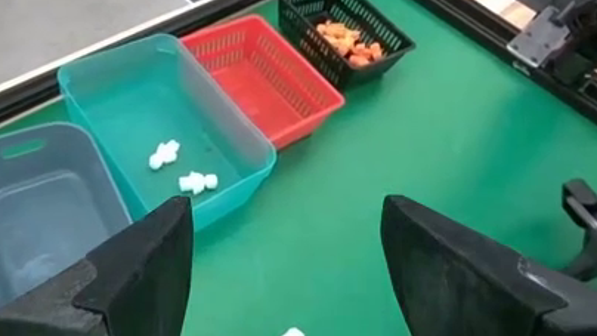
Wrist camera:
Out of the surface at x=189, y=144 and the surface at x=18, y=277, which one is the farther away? The surface at x=189, y=144
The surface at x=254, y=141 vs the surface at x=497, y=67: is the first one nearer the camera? Yes
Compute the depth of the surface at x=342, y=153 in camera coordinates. About 53.5 cm
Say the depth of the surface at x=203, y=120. About 48.5 cm
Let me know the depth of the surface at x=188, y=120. About 49.0 cm
